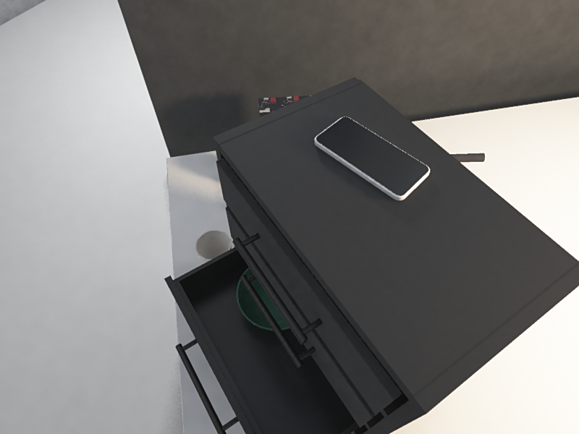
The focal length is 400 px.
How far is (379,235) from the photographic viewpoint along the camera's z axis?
46.6cm

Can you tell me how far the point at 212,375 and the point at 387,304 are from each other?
0.527 metres

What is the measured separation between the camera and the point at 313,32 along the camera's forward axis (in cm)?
106.8

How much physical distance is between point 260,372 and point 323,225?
1.158ft

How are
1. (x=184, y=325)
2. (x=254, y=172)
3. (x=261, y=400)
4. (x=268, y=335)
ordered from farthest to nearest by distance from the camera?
(x=184, y=325) > (x=268, y=335) > (x=261, y=400) > (x=254, y=172)

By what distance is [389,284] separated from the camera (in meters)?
0.430

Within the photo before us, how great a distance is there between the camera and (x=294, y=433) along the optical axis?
0.638 metres

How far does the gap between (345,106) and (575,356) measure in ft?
2.441

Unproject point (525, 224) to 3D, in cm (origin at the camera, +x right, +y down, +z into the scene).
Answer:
(28.6, 0.9, 47.8)

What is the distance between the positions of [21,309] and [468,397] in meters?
1.722

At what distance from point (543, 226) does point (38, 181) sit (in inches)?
87.62

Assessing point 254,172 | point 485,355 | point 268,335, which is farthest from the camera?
point 268,335

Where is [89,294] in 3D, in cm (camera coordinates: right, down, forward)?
(-86.2, 33.5, 170.3)

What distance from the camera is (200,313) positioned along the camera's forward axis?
0.750 metres

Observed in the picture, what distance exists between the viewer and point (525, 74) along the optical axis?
1368 millimetres

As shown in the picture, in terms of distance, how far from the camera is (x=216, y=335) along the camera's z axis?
0.726 meters

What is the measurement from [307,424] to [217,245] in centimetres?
44.0

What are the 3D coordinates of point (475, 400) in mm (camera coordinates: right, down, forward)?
(372, 367, 791)

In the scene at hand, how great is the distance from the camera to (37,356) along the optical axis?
5.095ft

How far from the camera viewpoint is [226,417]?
0.767 meters

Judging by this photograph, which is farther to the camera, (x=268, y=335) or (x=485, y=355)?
(x=268, y=335)

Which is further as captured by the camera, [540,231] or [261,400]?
[261,400]
